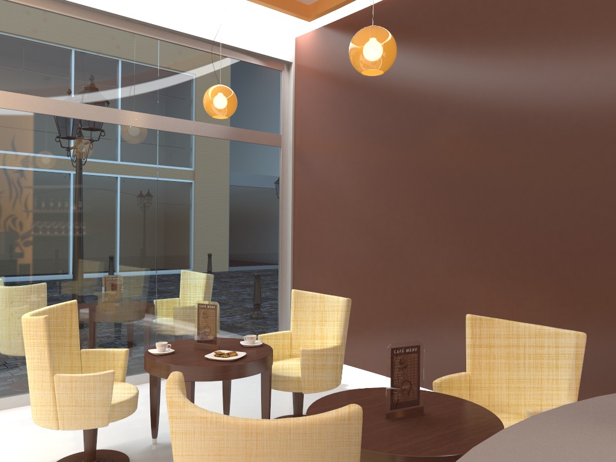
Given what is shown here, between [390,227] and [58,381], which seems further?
[390,227]

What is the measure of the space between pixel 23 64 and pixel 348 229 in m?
3.34

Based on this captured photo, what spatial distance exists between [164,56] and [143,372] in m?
3.13

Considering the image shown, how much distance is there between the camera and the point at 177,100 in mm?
5434

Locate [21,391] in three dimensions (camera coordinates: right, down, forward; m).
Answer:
(-2.43, 1.36, 4.52)

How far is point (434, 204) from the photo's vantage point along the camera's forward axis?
4.75 meters

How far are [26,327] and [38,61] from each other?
2.61m

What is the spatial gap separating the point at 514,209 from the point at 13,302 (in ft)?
13.6

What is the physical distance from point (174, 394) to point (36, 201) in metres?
3.56

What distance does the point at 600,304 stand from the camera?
350 cm

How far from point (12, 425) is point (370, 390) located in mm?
2975

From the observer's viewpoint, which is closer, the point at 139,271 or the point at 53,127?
the point at 53,127

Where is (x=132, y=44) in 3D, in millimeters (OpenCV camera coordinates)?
(-1690, -1788, 5124)

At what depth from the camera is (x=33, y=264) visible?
15.0 feet

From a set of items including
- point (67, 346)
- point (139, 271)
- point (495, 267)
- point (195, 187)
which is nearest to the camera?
point (67, 346)

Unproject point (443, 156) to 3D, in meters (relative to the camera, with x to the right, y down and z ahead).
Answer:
(1.18, -0.65, 4.67)

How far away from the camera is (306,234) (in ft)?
20.1

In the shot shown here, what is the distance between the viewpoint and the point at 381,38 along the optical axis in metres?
3.18

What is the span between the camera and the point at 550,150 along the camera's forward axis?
3829 mm

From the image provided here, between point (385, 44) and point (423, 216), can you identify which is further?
point (423, 216)

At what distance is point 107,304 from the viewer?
16.4 ft

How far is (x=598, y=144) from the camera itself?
3.52 m

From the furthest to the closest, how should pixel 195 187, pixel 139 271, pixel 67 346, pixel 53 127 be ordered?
1. pixel 195 187
2. pixel 139 271
3. pixel 53 127
4. pixel 67 346
